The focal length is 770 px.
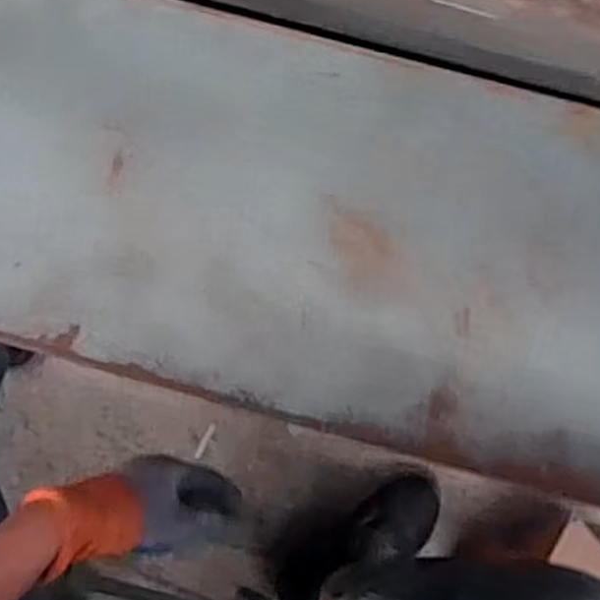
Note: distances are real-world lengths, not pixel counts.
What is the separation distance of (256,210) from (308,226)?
0.035 meters

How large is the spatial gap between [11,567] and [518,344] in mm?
368

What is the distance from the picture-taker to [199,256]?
49.5cm

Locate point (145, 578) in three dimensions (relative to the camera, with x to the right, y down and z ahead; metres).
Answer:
(-0.235, 0.419, 1.147)

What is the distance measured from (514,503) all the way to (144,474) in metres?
0.833

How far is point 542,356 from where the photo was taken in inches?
20.39

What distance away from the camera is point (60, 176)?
19.36 inches

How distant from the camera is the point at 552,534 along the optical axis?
1.185 m

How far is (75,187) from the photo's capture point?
1.617 feet

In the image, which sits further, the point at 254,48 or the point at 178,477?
the point at 178,477

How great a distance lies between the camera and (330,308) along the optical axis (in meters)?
0.504

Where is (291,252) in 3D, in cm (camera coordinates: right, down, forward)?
(-0.7, -3.1, 50.3)

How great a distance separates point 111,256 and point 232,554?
798mm

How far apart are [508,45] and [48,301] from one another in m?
0.331

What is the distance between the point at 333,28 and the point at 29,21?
0.682 ft

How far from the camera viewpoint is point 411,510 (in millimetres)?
1182

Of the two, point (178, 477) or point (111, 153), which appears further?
point (178, 477)

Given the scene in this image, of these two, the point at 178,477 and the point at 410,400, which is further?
the point at 178,477

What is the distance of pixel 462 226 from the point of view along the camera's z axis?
520 millimetres

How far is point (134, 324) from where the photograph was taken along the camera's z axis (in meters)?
0.488

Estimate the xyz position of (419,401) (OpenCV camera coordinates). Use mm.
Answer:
(73, 64, 504)
